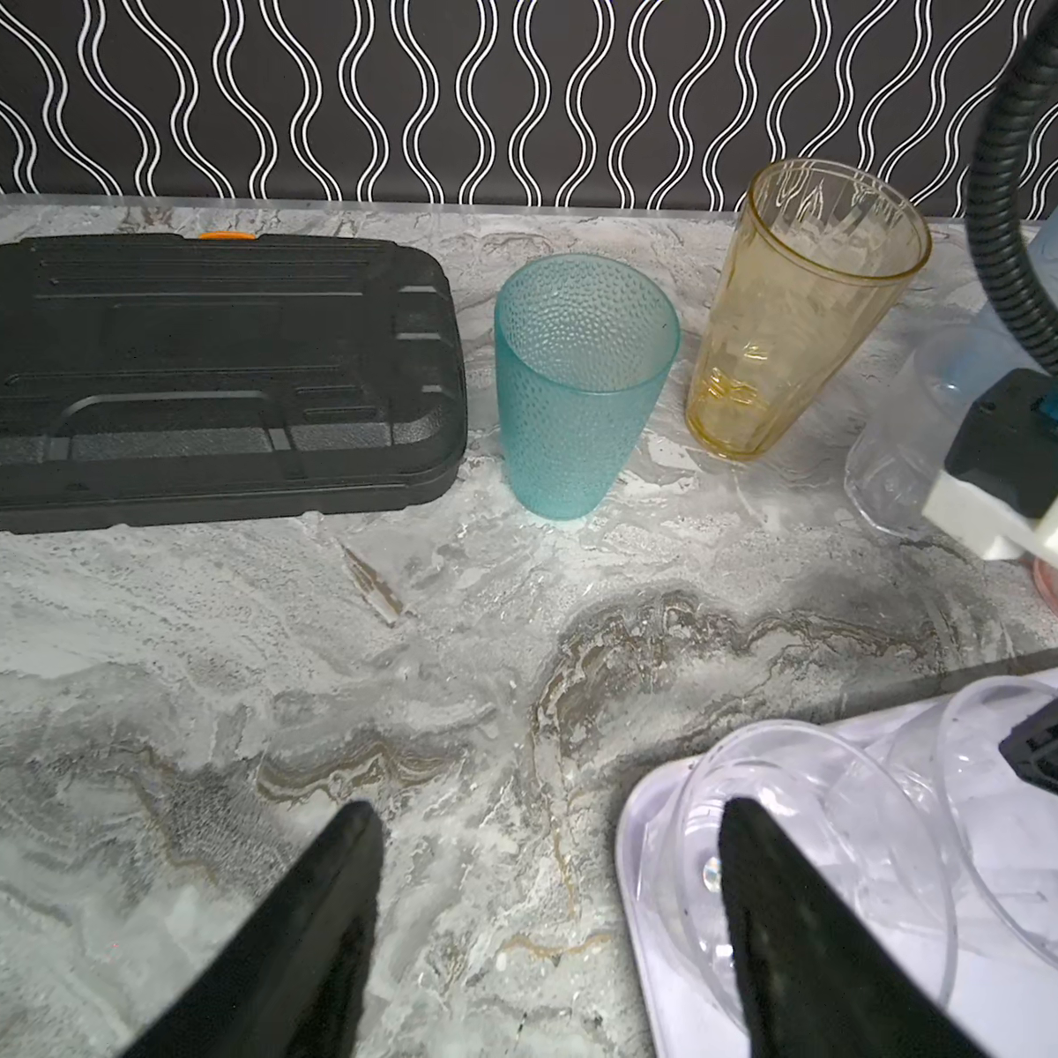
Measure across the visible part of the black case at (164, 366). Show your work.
True size ~ 14.7 cm
Endpoints: (156, 235), (174, 522)
Size in the image = sqrt((174 - 156)**2 + (522 - 235)**2) = 288 px
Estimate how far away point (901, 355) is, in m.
0.434
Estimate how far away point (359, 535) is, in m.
0.313
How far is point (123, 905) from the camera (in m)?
0.225
